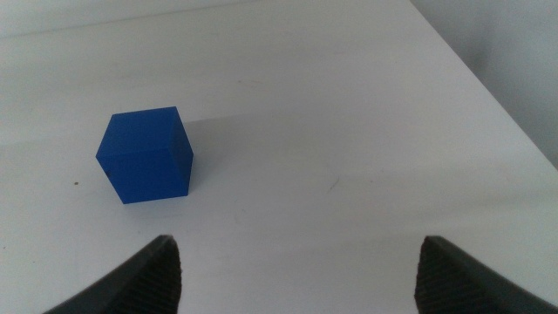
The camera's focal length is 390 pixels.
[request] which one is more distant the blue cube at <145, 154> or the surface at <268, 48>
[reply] The surface at <268, 48>
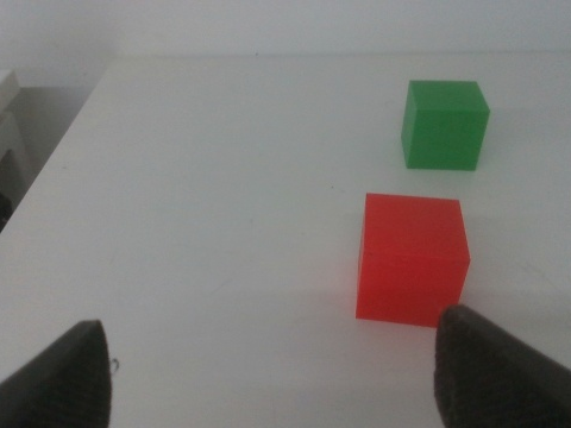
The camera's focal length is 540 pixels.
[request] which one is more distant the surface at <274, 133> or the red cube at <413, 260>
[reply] The surface at <274, 133>
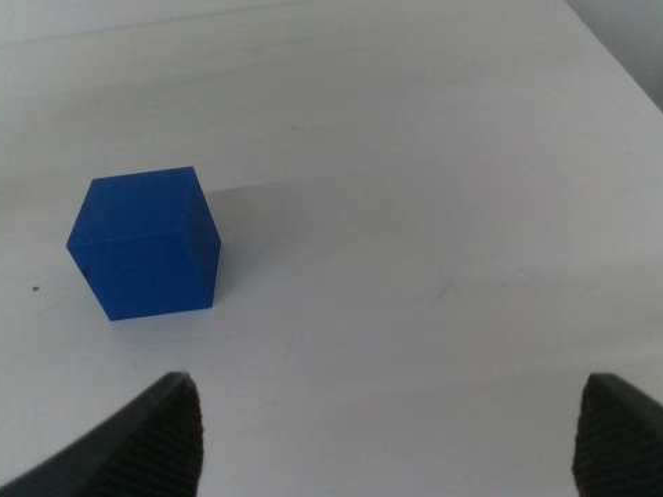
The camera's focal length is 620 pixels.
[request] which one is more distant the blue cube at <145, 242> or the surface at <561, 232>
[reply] The surface at <561, 232>
